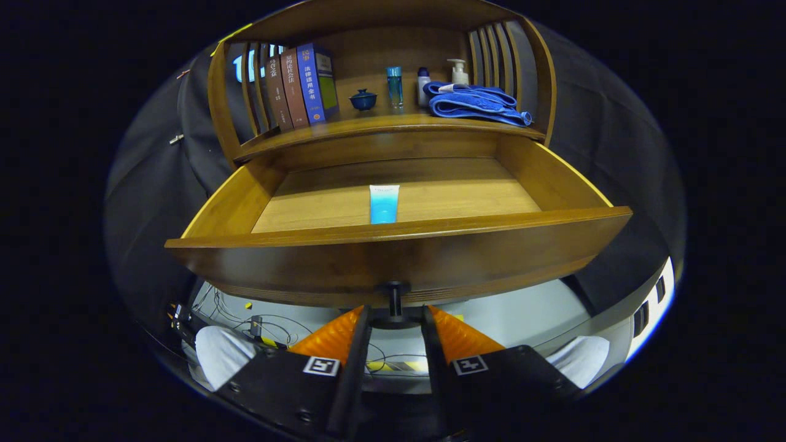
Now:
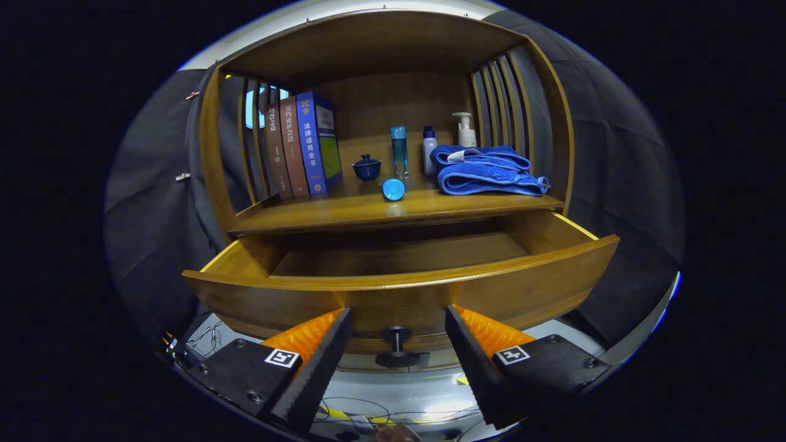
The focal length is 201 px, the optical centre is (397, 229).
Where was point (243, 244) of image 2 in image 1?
[248, 168]
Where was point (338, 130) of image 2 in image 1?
[336, 72]
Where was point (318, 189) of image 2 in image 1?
[317, 118]
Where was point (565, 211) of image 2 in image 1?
[546, 142]
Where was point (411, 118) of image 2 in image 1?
[407, 62]
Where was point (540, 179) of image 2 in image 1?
[524, 113]
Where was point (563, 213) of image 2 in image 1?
[545, 143]
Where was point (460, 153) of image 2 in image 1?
[450, 86]
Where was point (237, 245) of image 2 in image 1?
[241, 171]
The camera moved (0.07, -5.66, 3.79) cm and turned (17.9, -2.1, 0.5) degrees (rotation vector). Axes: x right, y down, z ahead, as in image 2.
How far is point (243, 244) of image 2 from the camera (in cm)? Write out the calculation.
Same point in image 1: (248, 168)
Lens distortion: too large to triangulate
Estimated depth ≈ 25.1 cm
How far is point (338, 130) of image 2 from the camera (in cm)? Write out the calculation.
Same point in image 1: (336, 72)
Lens distortion: too large to triangulate
Estimated depth ≈ 48.6 cm
